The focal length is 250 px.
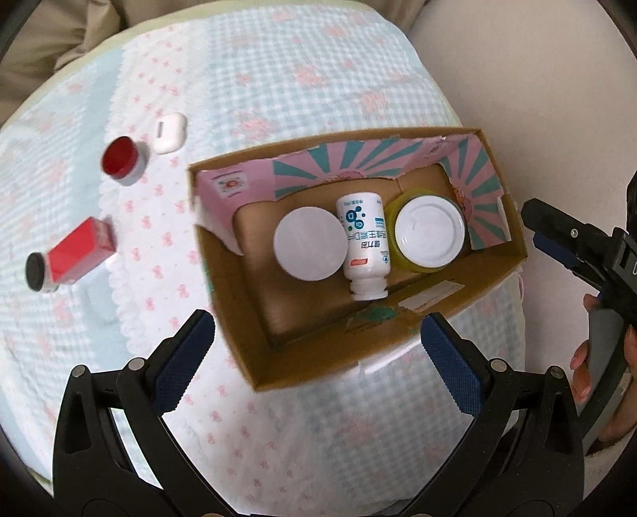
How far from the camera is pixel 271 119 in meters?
0.274

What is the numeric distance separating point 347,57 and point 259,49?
0.142m

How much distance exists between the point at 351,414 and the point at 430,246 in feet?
0.660

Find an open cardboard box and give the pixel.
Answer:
[406, 318]

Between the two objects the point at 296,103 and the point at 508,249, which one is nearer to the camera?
the point at 508,249

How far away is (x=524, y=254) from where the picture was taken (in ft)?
0.680

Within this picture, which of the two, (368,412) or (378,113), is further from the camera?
(378,113)

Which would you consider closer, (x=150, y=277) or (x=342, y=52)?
(x=150, y=277)

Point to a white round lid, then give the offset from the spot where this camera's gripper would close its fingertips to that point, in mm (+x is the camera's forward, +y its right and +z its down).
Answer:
[309,243], offset (81, -7, -36)

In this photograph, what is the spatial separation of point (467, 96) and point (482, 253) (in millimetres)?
471

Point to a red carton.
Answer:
(82, 251)

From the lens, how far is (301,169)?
0.217 m

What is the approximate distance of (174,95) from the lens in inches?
10.10

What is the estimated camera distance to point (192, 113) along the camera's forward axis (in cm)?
25.7

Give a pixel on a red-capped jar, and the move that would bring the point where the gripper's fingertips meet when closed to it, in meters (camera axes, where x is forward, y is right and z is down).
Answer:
(122, 161), offset (0.090, -0.246, -0.139)

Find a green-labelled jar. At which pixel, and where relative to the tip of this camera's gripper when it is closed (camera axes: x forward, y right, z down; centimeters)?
[432,231], offset (9.4, 11.4, -4.8)

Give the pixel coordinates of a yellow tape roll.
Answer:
(396, 207)

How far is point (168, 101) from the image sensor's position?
10.00 inches

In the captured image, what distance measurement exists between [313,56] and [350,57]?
6.2cm

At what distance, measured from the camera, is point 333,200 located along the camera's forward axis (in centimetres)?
26.9

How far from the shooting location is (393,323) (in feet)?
0.621

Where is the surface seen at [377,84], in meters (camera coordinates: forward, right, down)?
(0.311, 0.091, -0.247)

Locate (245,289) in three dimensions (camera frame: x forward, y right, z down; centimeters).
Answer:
(22.7, -7.0, 4.3)
